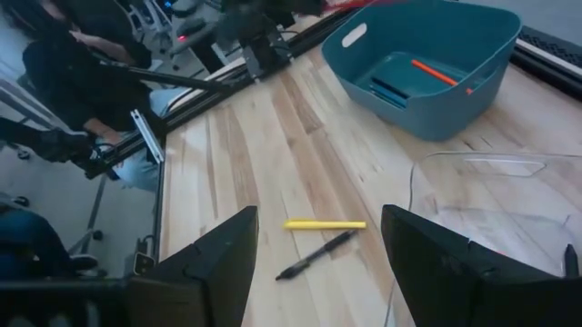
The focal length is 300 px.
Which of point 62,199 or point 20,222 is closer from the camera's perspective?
point 20,222

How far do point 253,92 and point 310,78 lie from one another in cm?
16.3

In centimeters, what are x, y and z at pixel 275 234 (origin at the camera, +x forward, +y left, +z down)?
(48.8, 2.8, 11.4)

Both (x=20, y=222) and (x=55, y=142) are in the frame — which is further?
(x=20, y=222)

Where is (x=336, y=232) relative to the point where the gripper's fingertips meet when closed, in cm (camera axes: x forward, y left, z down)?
(33.5, -5.6, 8.2)

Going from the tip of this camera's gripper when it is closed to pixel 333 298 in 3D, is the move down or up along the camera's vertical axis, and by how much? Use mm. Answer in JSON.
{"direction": "down", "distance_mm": 158}

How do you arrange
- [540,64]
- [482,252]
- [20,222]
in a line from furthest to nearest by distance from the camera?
[20,222]
[540,64]
[482,252]

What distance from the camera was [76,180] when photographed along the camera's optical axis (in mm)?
2747

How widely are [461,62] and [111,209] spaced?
2.453 meters

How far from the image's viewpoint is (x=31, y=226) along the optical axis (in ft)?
5.007

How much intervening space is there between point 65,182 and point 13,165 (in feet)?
4.616

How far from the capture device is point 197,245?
0.073m

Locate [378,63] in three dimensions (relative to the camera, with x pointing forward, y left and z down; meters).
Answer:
(0.614, -0.181, -0.214)

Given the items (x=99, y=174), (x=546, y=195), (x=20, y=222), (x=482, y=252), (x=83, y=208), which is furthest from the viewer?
(x=83, y=208)

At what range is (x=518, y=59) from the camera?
47.4 cm

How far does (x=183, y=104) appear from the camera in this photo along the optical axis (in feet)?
2.805

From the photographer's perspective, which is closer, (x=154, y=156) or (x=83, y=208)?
(x=154, y=156)

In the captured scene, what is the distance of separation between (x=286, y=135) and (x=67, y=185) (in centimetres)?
301.7

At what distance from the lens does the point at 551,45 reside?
46.1 cm

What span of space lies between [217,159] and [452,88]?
48.6 cm

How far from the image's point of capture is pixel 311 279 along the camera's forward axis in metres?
0.418

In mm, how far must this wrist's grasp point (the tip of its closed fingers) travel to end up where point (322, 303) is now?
329

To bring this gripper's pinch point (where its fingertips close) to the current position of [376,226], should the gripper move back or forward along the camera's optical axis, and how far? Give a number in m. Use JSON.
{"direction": "forward", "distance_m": 0.314}

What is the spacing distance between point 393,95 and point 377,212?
0.781 feet

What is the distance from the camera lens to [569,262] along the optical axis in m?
0.305

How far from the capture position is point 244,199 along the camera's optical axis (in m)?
0.563

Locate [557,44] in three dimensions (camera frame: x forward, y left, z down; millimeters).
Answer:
(459, -417, -191)
